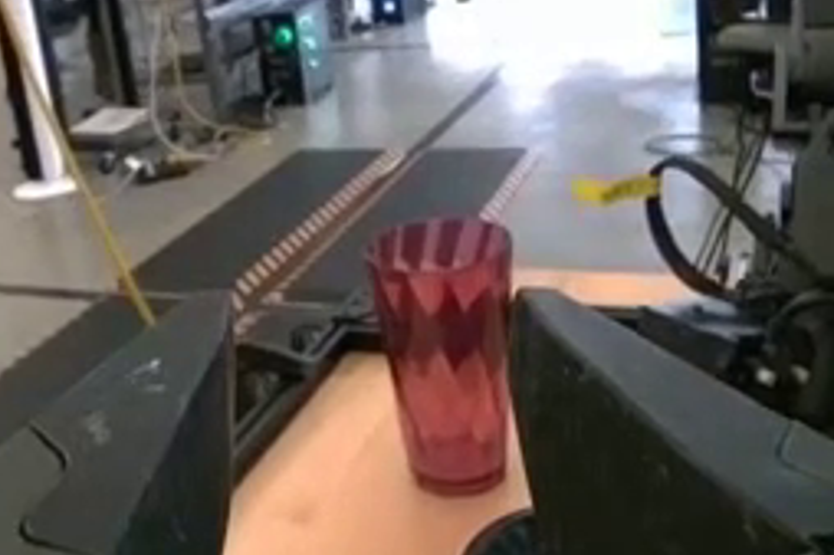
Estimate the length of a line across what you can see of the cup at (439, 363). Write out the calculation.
Actual span: about 17.4 cm
Opposite edges: (439, 221), (439, 494)
Span in the image = 494 - 221 = 273 px
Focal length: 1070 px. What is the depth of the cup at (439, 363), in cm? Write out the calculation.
Depth = focal length * actual span / span in the image = 1070 * 17.4 / 273 = 68.2 cm
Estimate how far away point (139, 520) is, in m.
0.065
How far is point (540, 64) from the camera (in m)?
5.233
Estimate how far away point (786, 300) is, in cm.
46.7
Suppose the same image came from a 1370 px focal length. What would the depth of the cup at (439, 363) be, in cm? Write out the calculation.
Depth = focal length * actual span / span in the image = 1370 * 17.4 / 273 = 87.3 cm
